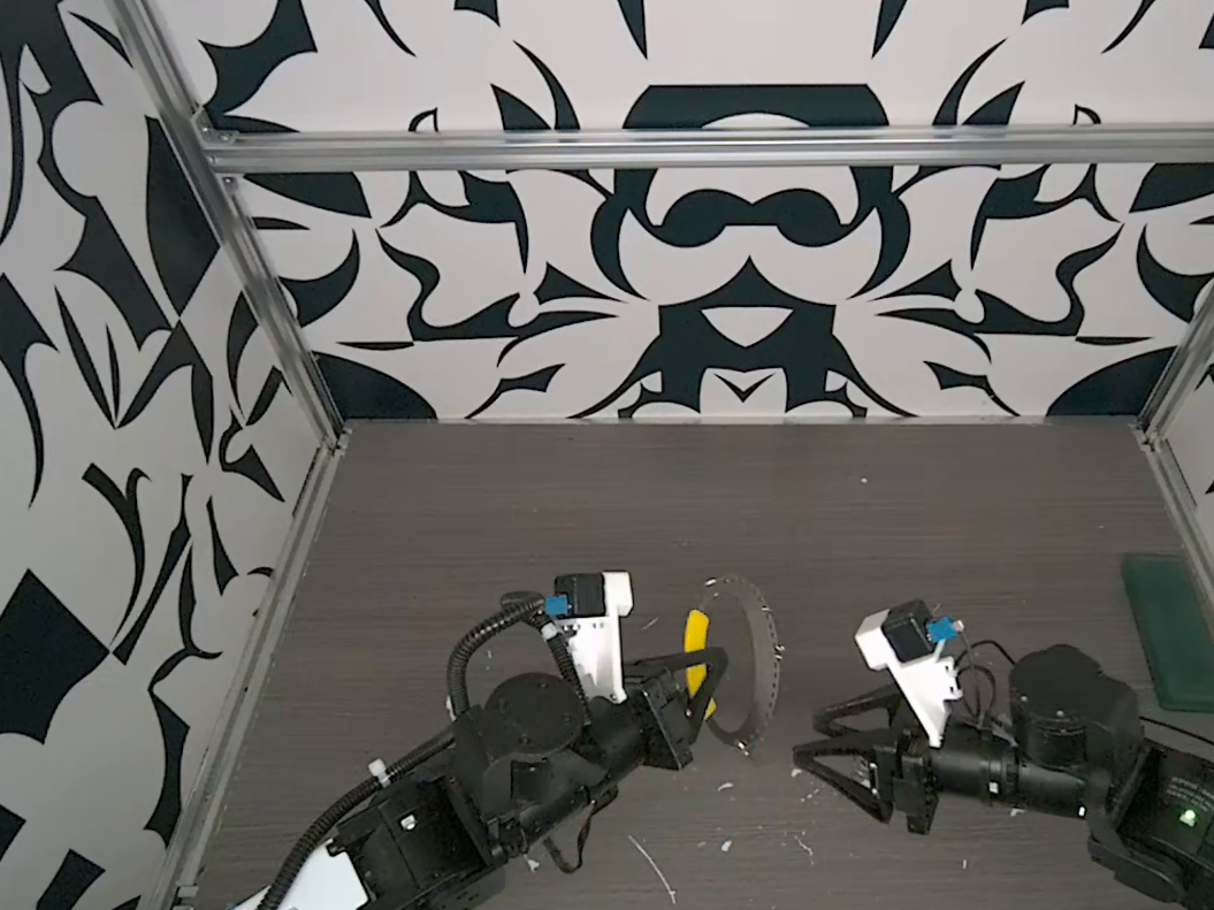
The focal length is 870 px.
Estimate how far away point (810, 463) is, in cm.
124.4
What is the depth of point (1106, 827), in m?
0.525
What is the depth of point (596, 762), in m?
0.572
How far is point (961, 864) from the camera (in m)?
0.853
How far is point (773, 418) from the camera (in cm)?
125.5
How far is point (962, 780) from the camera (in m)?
0.581
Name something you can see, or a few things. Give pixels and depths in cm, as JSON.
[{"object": "green rectangular plastic case", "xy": [1169, 604], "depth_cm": 103.4}]
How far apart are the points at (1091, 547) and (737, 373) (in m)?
0.520
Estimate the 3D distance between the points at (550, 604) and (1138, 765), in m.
0.392
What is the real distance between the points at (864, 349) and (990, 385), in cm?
19.7
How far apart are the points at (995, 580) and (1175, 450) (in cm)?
41.7
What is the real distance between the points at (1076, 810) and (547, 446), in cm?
86.8
